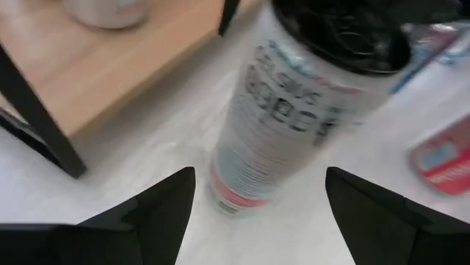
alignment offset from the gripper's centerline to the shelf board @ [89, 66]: Left 12.5 cm and up 4.3 cm
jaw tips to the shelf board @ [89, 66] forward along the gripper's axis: 9.2 cm
